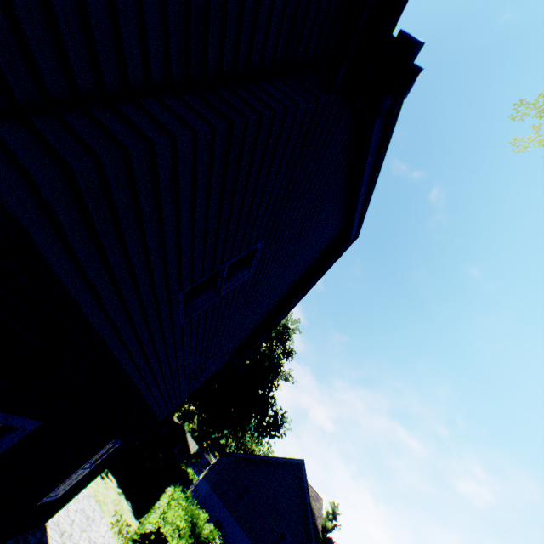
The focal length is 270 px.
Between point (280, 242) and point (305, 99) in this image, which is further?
point (280, 242)

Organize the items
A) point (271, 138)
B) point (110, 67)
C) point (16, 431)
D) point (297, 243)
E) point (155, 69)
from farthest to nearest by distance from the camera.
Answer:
point (297, 243)
point (16, 431)
point (271, 138)
point (155, 69)
point (110, 67)

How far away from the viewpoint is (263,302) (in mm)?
7859

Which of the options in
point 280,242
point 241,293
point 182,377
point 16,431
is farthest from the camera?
point 182,377

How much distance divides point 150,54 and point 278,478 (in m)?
32.9

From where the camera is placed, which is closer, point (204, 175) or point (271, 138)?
point (204, 175)

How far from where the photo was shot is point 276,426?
39.5 meters

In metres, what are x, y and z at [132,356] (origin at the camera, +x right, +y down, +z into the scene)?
(-1.95, 1.18, 3.79)

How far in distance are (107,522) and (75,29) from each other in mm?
15986

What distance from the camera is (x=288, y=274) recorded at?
778 centimetres

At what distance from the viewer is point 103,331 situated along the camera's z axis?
282cm

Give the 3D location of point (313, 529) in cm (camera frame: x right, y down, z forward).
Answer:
(376, 2352, 2480)

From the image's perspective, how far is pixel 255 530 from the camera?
24.1m

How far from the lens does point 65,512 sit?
28.7ft

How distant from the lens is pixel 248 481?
25875 mm

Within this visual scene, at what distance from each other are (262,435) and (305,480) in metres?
15.2

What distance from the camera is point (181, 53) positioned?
1.99 meters

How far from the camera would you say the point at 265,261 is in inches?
206

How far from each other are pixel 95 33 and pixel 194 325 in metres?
3.99

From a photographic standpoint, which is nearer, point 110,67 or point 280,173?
point 110,67

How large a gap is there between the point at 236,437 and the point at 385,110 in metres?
56.1

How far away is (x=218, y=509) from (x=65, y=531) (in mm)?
21213

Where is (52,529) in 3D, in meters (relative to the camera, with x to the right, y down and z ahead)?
(-6.08, 7.12, 7.53)
